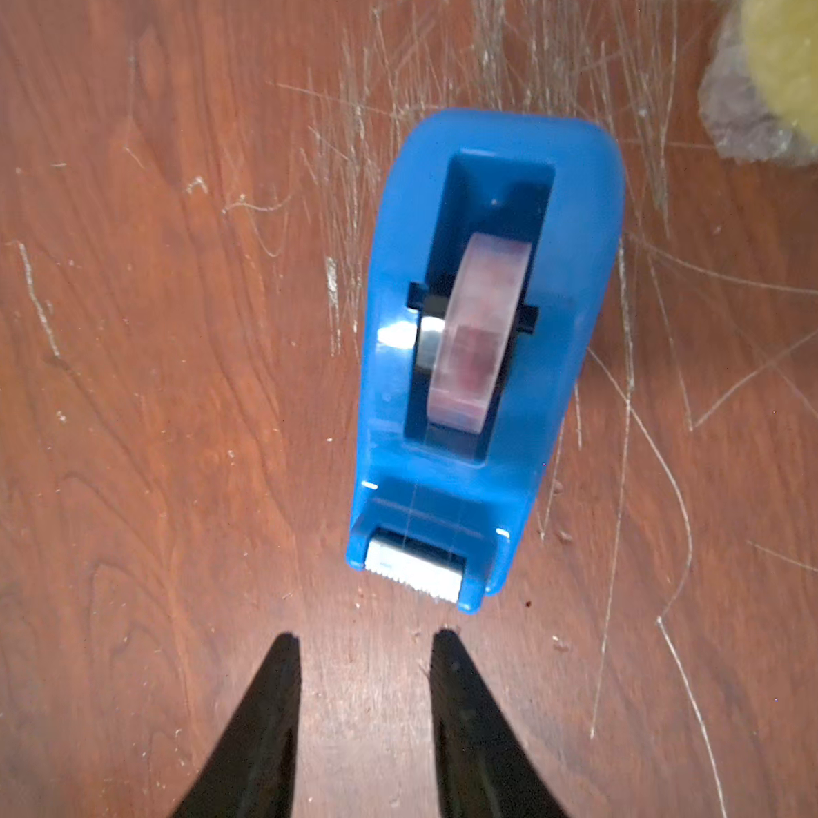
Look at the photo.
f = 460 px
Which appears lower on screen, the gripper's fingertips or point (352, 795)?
Point (352, 795).
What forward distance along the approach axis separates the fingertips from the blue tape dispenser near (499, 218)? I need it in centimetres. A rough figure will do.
Approximately 6 cm.
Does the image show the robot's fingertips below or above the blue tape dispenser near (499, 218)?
Below.
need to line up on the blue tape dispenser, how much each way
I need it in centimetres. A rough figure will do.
3 cm to the right and 7 cm up.
